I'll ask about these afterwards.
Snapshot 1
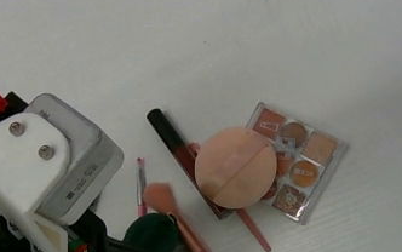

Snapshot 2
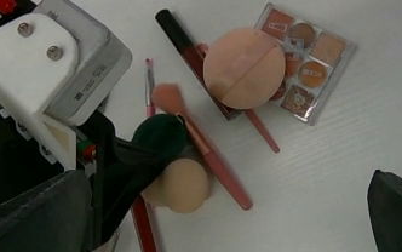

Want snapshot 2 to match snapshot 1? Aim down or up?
up
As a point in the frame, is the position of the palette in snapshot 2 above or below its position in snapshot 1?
above
